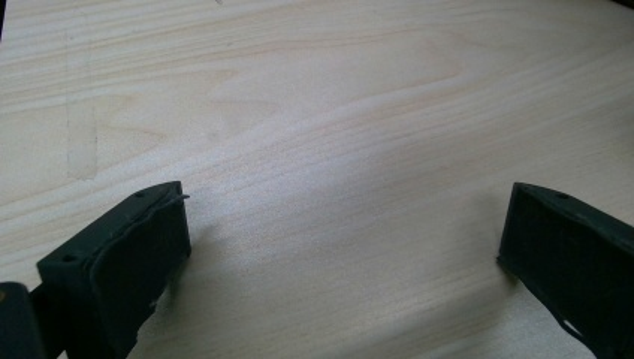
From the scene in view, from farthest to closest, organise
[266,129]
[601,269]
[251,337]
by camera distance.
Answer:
1. [266,129]
2. [251,337]
3. [601,269]

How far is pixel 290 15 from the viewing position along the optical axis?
5.64 inches

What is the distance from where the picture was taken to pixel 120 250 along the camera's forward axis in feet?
0.200

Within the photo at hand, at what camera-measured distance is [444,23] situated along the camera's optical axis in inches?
5.57

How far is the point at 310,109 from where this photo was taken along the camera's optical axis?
120 millimetres

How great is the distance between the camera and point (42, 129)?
11.6cm

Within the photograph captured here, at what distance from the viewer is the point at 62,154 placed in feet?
0.366

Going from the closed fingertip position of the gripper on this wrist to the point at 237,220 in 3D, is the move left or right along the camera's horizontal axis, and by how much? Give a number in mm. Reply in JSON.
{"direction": "left", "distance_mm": 35}

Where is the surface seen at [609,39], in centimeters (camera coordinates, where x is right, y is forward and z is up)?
(12.4, 13.7, 5.9)

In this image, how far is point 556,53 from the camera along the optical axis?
134mm

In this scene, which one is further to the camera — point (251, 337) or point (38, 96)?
point (38, 96)

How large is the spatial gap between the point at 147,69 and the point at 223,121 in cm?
4.3

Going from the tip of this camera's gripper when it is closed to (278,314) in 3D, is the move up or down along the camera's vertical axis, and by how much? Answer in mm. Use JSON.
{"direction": "down", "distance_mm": 30}

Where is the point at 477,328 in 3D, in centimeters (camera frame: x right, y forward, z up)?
(4.4, 8.8, -4.1)

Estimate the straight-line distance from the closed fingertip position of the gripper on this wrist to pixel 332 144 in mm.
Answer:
20

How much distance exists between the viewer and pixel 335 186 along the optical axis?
0.107m

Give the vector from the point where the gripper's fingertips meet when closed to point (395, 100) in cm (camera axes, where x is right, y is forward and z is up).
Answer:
(2.0, 0.9, 3.7)

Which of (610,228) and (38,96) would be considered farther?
(38,96)

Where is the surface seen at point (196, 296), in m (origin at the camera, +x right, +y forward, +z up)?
(-0.034, 0.091, -0.033)

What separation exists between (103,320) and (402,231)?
3.06 inches

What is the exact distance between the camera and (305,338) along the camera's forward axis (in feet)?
0.285

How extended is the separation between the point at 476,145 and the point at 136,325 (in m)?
0.112

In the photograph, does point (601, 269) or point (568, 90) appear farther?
point (568, 90)

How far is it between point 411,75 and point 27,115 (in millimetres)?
146

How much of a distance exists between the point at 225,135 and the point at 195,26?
6.0 centimetres

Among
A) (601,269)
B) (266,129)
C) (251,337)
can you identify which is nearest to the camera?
(601,269)

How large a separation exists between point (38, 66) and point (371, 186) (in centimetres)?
14.1
